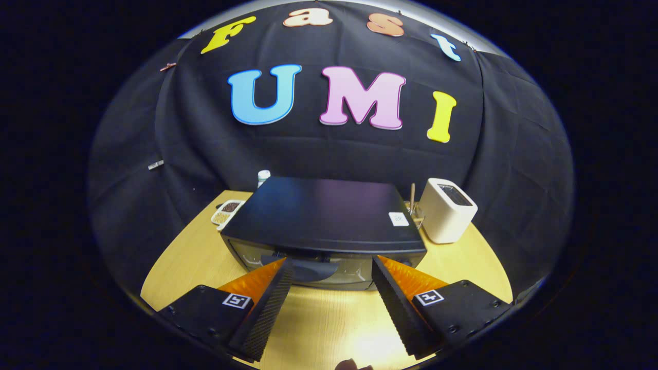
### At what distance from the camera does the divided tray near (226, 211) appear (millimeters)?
I'd say 517 millimeters.

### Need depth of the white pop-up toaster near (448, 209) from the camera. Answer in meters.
Maybe 0.38 meters.

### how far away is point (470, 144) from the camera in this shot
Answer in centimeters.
I'd say 74 centimeters.

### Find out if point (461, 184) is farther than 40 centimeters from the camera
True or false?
true

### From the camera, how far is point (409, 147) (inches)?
I'd estimate 30 inches.

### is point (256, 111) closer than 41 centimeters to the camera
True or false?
false

